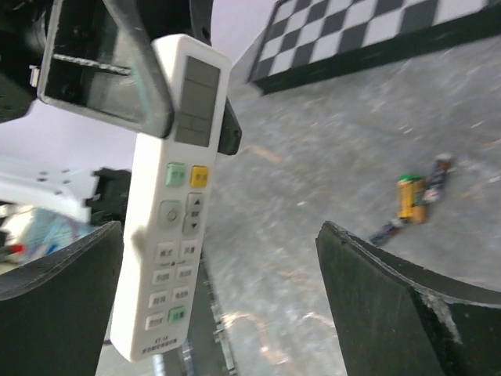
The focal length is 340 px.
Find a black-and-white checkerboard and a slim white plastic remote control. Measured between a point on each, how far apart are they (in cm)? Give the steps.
Black-and-white checkerboard: pixel (318, 29), depth ≈ 43.5 cm
Slim white plastic remote control: pixel (173, 160), depth ≈ 14.4 cm
Offset across the image ≈ 24.2 cm
Depth offset = 43.5 − 14.4 = 29.1 cm
Straight-line distance = √(offset across the image² + depth offset²) = √(24.2² + 29.1²) = 37.8 cm
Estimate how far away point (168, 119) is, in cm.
13.5
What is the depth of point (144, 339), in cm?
15.5
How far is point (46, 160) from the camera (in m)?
0.76
